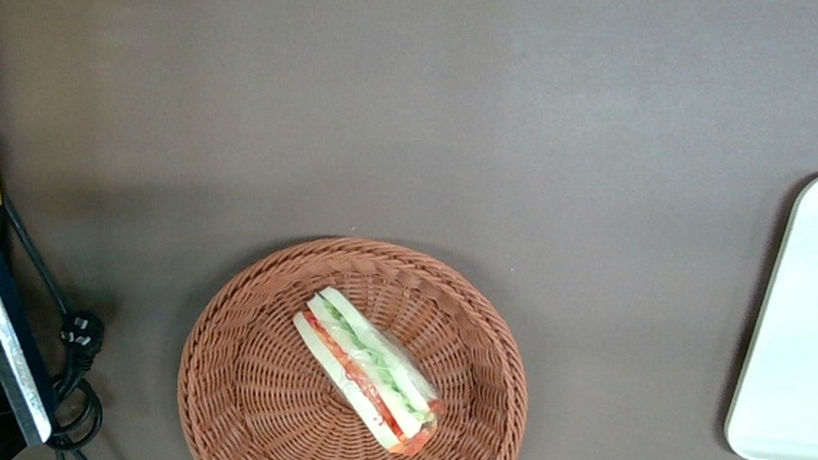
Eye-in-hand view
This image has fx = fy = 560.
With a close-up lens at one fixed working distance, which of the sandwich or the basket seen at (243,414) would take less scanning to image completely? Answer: The sandwich.
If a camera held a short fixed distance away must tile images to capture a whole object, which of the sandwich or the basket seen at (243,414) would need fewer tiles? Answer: The sandwich.
